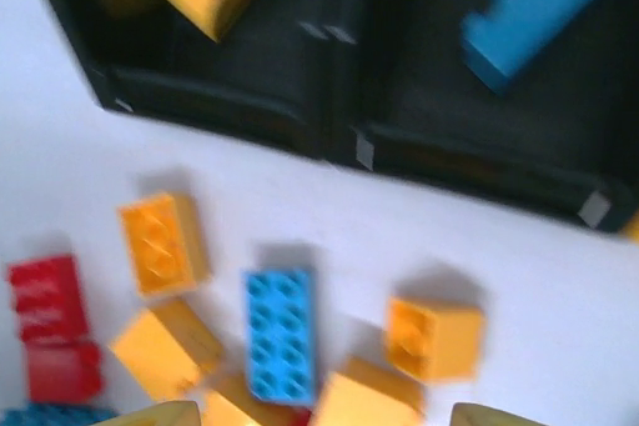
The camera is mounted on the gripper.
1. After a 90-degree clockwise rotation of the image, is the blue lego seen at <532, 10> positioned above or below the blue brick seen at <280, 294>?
below
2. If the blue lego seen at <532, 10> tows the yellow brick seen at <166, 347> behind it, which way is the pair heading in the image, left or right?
right
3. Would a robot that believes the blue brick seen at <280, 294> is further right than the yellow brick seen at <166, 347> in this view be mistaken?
no
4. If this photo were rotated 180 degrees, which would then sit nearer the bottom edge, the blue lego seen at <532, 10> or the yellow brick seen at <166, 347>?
the blue lego
